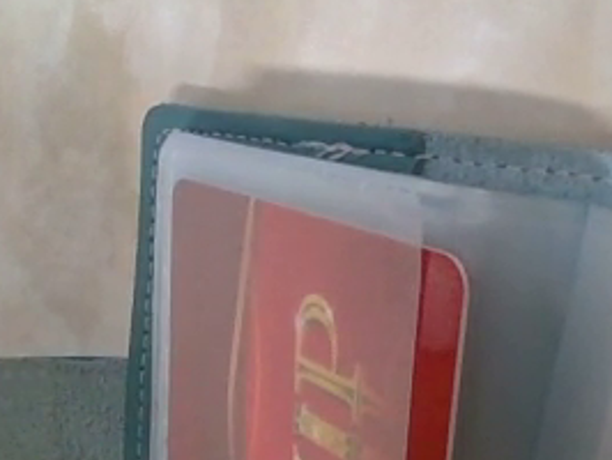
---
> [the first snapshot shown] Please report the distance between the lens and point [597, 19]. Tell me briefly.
About 3.5 in from the camera.
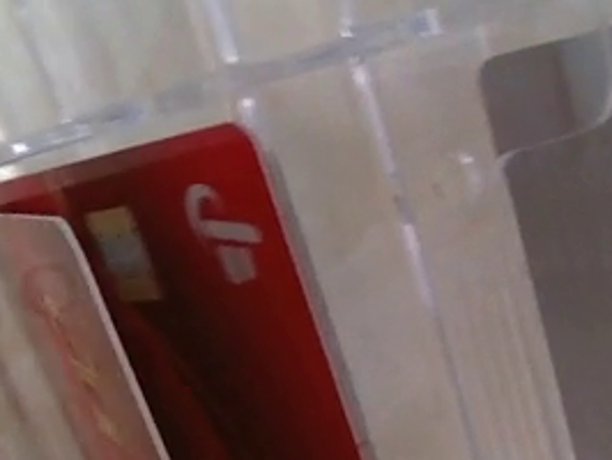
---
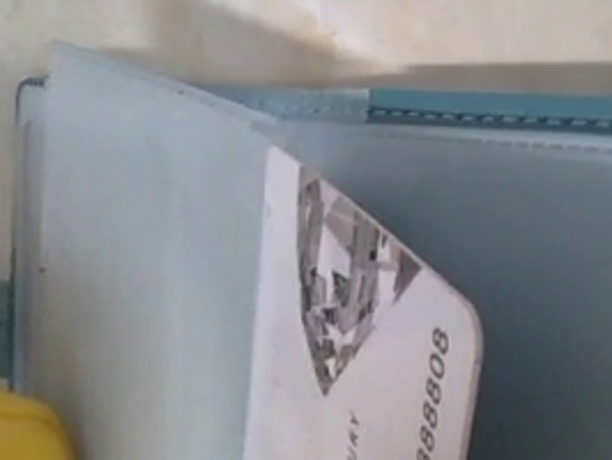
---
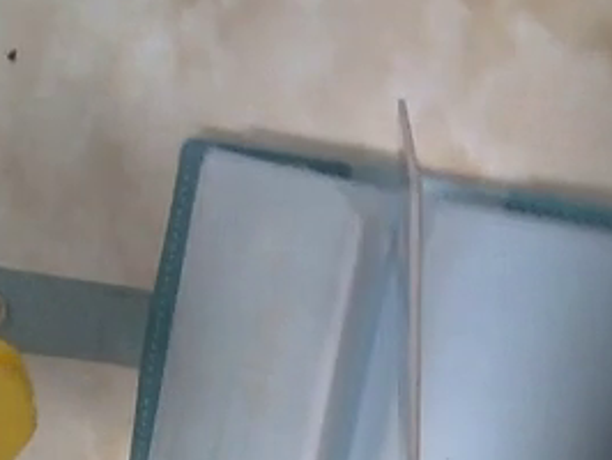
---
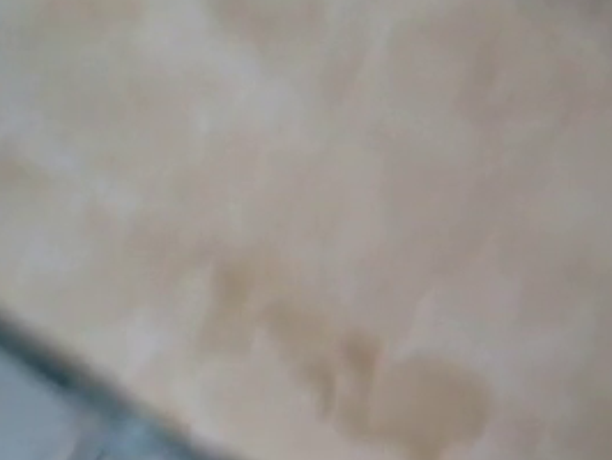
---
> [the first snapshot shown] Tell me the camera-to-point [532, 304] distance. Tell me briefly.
I'd say 3.4 in.
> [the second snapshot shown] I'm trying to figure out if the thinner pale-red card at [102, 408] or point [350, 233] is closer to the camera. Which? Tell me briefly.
The thinner pale-red card at [102, 408].
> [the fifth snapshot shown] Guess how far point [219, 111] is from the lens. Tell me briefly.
Around 9.6 in.
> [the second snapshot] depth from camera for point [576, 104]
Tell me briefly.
I'd say 4.1 in.
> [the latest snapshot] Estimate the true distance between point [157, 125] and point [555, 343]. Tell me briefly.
The distance is about 4.6 in.
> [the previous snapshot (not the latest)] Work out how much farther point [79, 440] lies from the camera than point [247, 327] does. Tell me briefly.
By about 2.4 in.
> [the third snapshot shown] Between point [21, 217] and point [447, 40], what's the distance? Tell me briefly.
I get 4.1 in.
